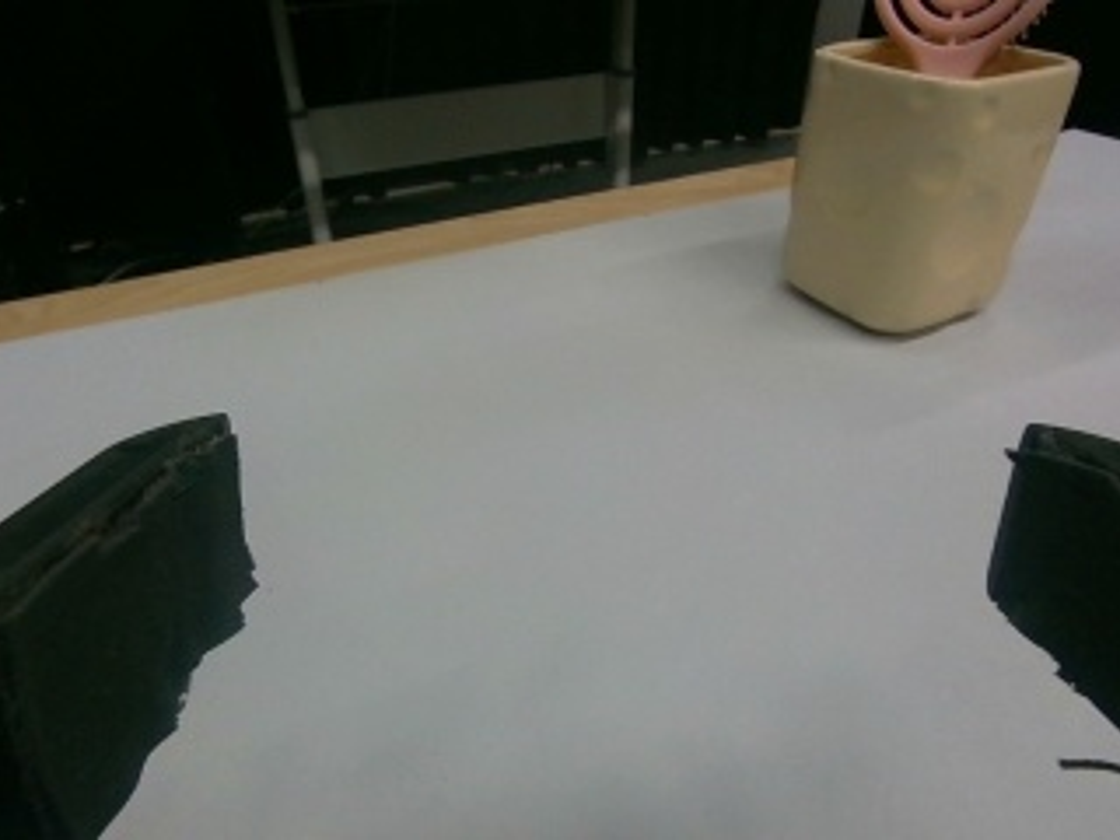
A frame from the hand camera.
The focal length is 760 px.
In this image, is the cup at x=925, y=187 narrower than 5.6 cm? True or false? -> False
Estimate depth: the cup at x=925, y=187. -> 29.8 cm
